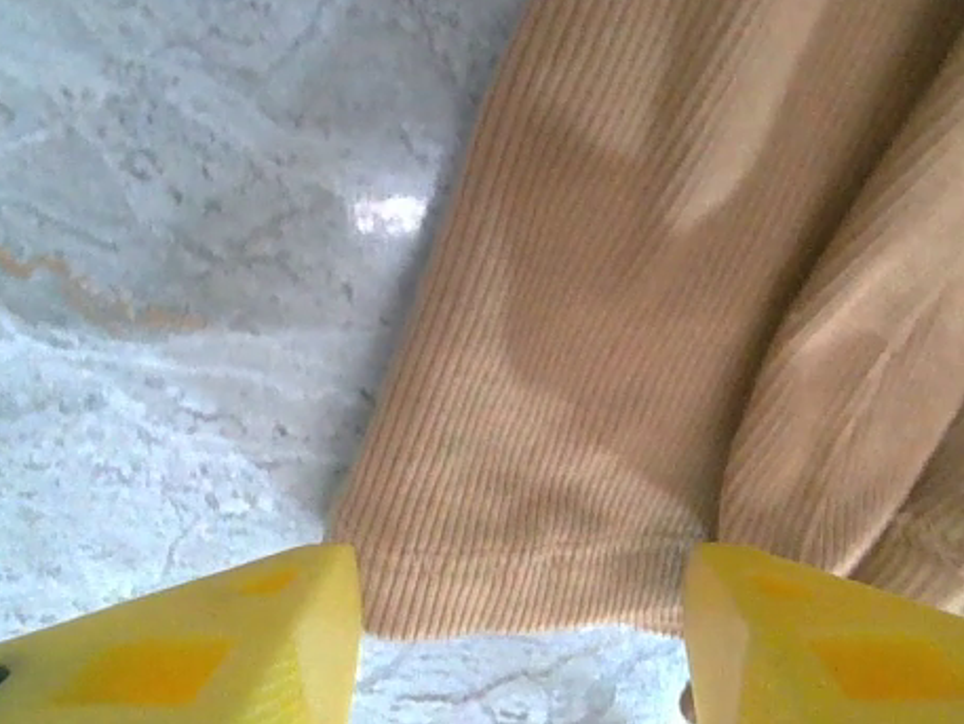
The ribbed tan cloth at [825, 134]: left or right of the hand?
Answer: For the ribbed tan cloth at [825, 134], it's right.
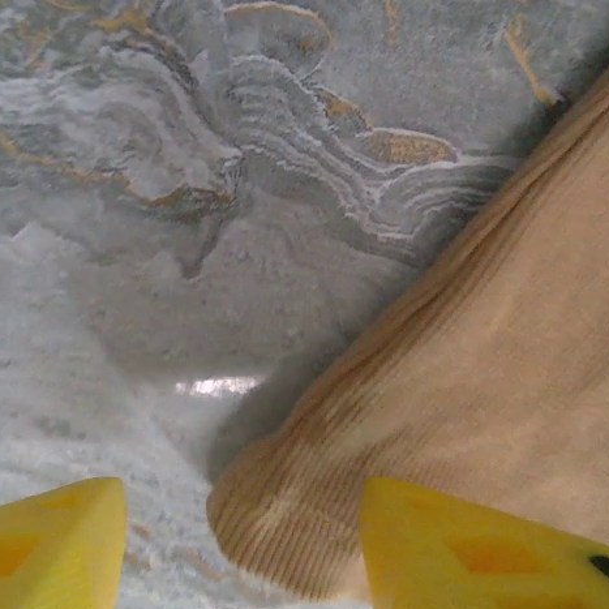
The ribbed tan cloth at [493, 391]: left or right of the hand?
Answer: For the ribbed tan cloth at [493, 391], it's right.
